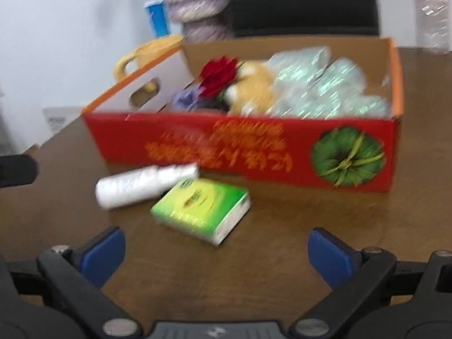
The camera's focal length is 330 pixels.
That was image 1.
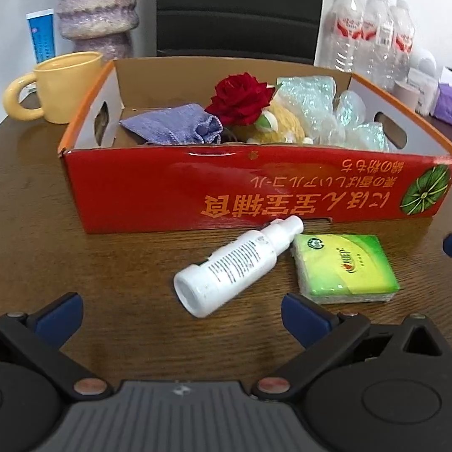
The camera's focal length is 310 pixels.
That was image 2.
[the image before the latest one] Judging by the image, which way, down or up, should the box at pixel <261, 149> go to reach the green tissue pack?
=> Down
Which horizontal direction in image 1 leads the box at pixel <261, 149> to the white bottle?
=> Left
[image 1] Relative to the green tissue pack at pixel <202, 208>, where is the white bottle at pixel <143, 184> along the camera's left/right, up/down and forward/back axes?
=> 0.056 m to the left, 0.015 m up and 0.041 m forward
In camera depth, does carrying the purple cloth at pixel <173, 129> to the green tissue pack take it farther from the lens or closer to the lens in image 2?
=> Closer
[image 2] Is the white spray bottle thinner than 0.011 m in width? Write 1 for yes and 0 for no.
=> 0
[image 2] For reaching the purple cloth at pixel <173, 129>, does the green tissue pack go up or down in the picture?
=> Up
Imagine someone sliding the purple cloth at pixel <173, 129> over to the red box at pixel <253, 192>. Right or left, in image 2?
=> Right
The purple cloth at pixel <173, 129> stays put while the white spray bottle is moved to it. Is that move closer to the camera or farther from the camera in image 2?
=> Farther
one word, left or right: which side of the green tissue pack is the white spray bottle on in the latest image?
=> Left
